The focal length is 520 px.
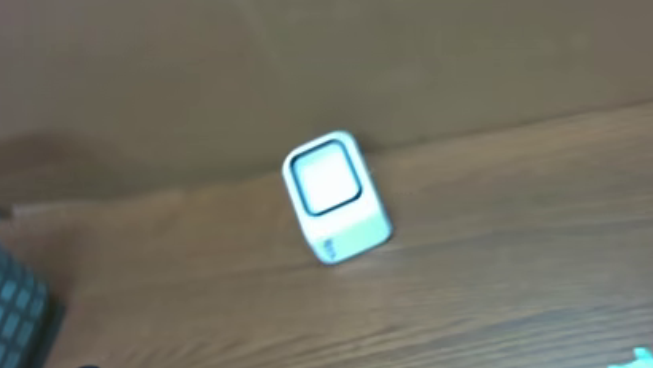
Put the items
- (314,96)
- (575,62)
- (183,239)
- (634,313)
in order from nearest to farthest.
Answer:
(634,313), (575,62), (314,96), (183,239)

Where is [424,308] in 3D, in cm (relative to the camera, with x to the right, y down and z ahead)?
(10.4, 13.1, 53.3)

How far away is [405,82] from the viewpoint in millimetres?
601

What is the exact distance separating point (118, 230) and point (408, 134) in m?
0.455

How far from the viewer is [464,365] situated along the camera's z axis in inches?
18.88

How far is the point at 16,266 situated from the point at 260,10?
0.423 m

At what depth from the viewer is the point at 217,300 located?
65.0cm

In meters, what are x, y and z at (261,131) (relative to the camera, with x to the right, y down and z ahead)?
(-0.083, -0.069, 0.704)

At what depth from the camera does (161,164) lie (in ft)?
2.599

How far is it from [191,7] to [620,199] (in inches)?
19.55

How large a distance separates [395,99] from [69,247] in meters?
0.548

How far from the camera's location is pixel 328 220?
0.573 m

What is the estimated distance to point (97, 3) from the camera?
0.579 metres

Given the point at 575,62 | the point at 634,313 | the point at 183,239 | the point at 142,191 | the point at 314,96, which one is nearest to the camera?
the point at 634,313

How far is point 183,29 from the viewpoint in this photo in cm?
58.8

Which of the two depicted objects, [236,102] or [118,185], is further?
[118,185]

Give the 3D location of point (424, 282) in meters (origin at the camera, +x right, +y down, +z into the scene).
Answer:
(0.108, 0.108, 0.552)

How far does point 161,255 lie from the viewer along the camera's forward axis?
0.736 m

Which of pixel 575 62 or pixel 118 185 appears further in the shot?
pixel 118 185

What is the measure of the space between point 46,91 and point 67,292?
0.277 m

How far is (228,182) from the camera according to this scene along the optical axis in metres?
0.779

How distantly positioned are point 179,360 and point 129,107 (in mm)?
327

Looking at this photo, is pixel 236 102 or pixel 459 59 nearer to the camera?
pixel 459 59
